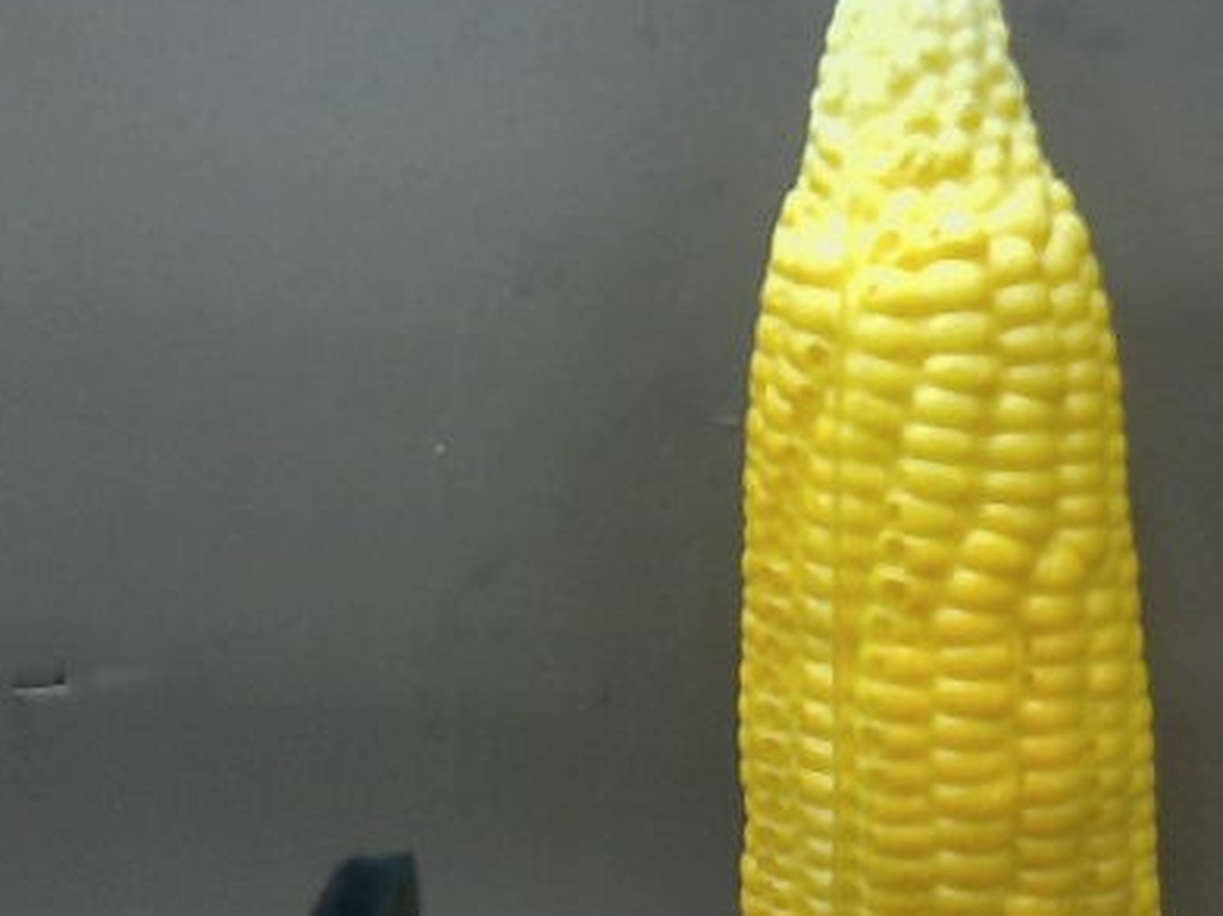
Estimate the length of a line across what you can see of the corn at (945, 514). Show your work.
Actual size ≈ 4.3 cm
Opposite edges: (745, 520), (1126, 510)
Size in the image = √((1126 − 745)² + (520 − 510)²) = 381 px
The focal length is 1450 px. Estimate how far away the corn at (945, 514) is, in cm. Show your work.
Depth = focal length × actual size ÷ size in the image = 1450 × 4.3 ÷ 381 = 16.4 cm
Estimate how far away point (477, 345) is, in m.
0.203
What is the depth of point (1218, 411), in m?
0.186
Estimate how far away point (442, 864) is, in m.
0.218
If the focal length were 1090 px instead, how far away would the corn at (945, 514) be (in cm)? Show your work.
Depth = focal length × actual size ÷ size in the image = 1090 × 4.3 ÷ 381 = 12.3 cm
